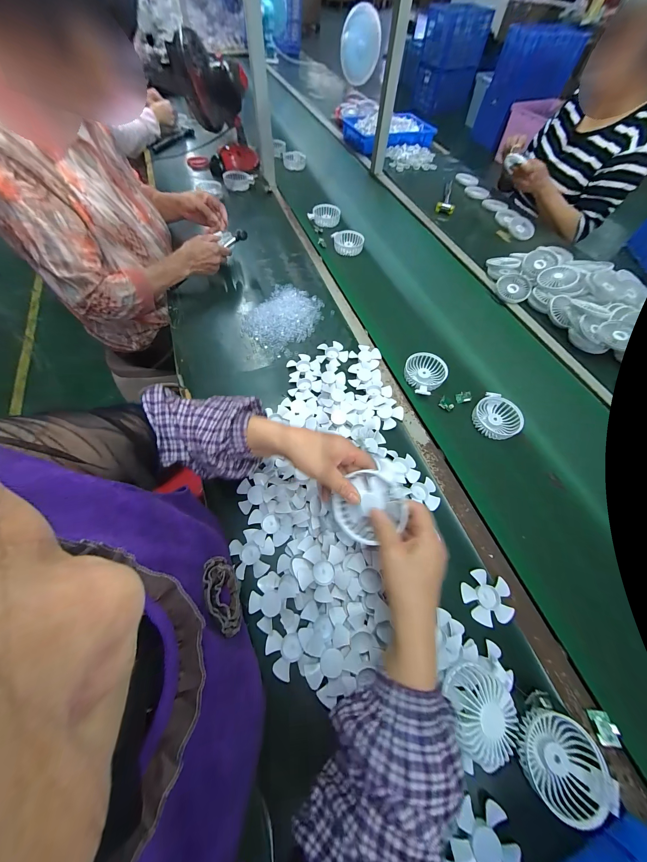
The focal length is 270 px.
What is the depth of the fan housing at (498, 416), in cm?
55.4
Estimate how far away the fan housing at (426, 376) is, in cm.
59.7
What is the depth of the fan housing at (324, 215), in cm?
90.5
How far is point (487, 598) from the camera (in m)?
0.401
